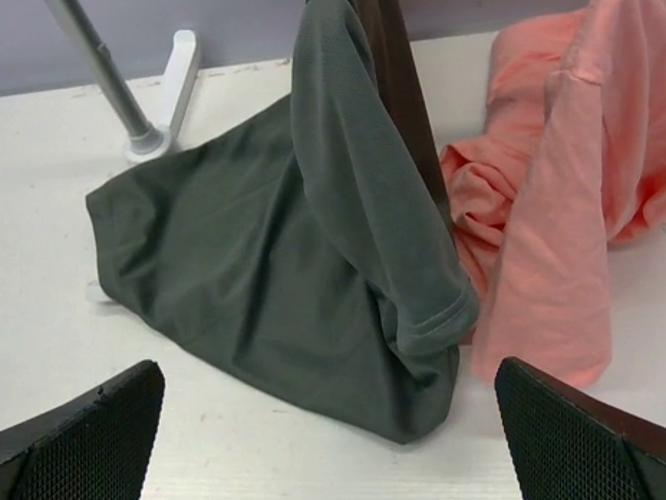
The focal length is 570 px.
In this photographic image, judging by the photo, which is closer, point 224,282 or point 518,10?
point 224,282

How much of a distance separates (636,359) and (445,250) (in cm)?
22.6

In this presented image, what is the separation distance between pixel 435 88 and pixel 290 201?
199 millimetres

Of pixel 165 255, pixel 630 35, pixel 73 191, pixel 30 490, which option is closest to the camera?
pixel 30 490

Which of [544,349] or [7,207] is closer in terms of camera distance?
[544,349]

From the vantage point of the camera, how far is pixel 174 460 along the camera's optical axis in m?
0.43

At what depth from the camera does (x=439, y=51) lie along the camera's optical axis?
2.065 feet

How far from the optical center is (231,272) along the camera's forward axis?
1.665ft

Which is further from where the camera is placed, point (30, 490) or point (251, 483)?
point (251, 483)

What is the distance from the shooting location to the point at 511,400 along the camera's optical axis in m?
0.14

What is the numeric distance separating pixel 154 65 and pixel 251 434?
1.690ft

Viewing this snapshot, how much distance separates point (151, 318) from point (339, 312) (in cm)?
17.1

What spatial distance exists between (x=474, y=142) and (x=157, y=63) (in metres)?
0.46

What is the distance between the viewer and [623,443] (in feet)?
0.29

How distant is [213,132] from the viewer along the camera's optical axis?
63.5 cm

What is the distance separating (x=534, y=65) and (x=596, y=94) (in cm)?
33.5

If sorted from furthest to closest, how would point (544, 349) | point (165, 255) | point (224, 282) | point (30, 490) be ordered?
point (165, 255) > point (224, 282) > point (544, 349) > point (30, 490)

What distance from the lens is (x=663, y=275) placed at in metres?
0.43

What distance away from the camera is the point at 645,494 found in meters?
0.08

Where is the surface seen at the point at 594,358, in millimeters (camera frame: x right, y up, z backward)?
(144, -59, -304)

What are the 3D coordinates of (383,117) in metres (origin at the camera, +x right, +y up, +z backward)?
(0.021, 0.054, -0.237)

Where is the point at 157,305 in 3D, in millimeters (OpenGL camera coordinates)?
(-158, -50, -506)

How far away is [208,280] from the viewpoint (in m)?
0.51
